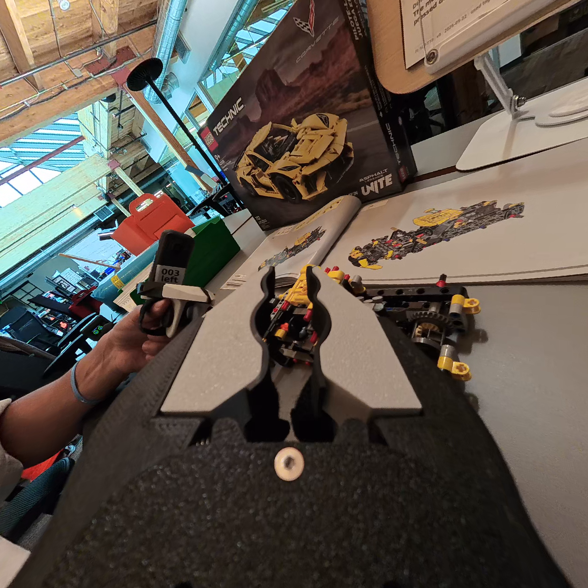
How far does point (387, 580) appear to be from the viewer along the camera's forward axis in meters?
0.037

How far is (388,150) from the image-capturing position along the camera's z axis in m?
0.350

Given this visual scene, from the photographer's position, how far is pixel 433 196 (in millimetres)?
320

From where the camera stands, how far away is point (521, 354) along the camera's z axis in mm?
145

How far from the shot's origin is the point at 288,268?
0.371 metres

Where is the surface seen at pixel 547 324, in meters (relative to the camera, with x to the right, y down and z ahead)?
(0.153, 0.018, 0.149)

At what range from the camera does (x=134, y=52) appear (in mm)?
4337

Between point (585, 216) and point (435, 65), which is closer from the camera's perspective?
point (585, 216)

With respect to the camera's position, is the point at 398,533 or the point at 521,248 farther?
the point at 521,248

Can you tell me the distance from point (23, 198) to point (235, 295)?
7331 mm

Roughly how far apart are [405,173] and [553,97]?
0.186 m

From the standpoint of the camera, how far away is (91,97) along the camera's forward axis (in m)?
4.103

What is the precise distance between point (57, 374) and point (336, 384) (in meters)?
1.391

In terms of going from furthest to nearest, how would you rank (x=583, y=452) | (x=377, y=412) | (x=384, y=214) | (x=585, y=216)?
1. (x=384, y=214)
2. (x=585, y=216)
3. (x=583, y=452)
4. (x=377, y=412)

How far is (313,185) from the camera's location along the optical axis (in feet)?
1.521

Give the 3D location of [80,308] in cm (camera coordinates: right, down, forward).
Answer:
(-231.4, 15.4, 267.2)

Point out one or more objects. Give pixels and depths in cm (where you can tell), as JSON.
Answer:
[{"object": "open instruction booklet", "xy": [445, 242], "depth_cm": 24.6}, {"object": "chassis", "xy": [423, 305]}, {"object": "green bin", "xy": [210, 251], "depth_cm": 60.9}]

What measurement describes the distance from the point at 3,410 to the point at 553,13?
2.577ft
